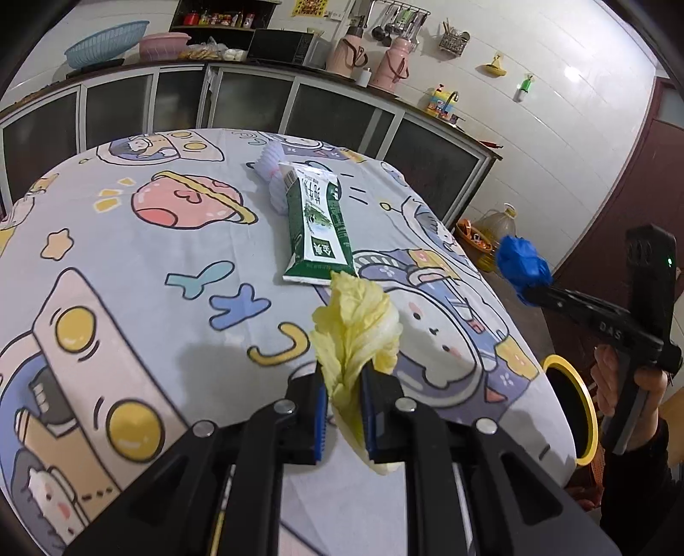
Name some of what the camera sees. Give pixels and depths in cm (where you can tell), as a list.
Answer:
- white foam net (269, 167)
- cartoon-print tablecloth (128, 256): 19.6 cm
- yellow cabbage leaf (355, 338): 10.2 cm
- yellow-rimmed bin (573, 411)
- green-and-white milk carton (319, 226): 27.9 cm

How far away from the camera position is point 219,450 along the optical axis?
0.059 m

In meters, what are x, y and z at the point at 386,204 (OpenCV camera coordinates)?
(0.080, -0.162, 0.463)

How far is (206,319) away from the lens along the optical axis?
192 millimetres

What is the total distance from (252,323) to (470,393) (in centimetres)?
22.0

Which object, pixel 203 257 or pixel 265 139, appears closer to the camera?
pixel 203 257

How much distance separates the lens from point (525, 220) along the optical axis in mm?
1599

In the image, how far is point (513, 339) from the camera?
1.066 feet

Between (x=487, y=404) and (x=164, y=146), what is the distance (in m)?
0.646

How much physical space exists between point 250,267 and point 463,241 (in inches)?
54.12

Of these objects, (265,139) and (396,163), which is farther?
(396,163)

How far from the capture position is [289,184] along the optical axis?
0.293m

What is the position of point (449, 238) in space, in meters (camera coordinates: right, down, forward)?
(0.203, -0.102, 0.464)

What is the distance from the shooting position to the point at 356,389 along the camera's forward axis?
0.096 metres

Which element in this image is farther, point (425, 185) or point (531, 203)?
point (531, 203)

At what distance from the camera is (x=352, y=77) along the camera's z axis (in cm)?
119.0

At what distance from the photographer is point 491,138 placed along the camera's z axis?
4.402ft

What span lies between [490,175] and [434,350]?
179.2 cm
